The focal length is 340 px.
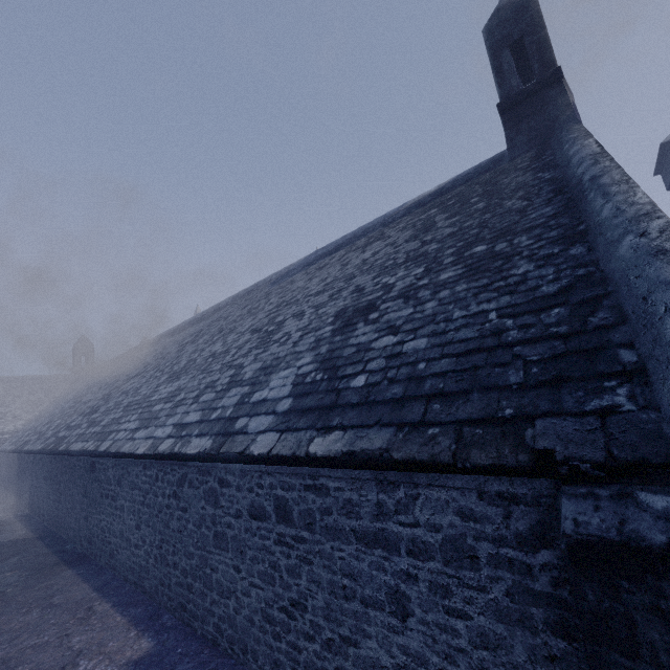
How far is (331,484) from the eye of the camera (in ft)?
12.2

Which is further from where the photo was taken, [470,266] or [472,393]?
[470,266]

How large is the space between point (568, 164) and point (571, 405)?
16.2 ft

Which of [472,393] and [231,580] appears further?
[231,580]

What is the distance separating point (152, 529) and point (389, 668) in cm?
558

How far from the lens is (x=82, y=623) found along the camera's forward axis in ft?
20.3

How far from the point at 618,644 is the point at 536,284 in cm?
306

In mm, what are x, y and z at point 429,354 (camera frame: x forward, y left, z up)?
(3898, -1103, -225)

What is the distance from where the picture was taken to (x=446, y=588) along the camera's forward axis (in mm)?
2848

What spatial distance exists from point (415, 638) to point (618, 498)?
224 cm

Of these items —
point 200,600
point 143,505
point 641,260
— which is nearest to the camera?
point 641,260

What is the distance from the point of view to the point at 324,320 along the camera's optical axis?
21.9ft

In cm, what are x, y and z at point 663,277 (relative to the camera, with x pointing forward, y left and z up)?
(254, -248, 43)

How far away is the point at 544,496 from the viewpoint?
2418mm

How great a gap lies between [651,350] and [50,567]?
1332 centimetres

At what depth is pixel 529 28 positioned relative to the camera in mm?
7824

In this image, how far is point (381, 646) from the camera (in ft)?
10.6

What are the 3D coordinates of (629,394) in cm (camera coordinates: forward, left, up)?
(229, -202, -40)

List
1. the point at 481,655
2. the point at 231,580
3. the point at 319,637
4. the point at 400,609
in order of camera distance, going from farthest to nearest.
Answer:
1. the point at 231,580
2. the point at 319,637
3. the point at 400,609
4. the point at 481,655

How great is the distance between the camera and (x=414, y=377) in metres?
3.74

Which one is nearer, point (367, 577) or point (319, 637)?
point (367, 577)

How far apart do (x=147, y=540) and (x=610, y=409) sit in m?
8.25

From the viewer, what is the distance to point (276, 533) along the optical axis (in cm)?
429
